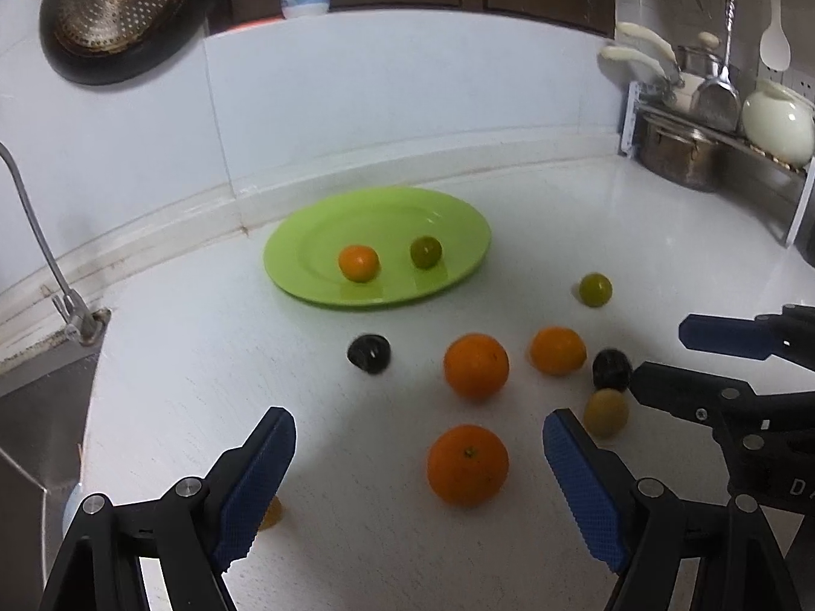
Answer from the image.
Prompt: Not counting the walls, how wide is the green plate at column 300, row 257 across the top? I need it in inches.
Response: 7.7

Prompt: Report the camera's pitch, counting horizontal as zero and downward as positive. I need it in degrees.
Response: 40

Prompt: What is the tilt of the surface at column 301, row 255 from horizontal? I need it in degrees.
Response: 24

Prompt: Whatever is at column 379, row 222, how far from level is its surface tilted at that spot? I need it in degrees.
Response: 5

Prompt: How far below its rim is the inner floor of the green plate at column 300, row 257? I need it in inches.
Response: 0.6

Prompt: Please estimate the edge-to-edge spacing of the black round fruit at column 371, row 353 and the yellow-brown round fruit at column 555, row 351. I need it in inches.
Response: 3.6

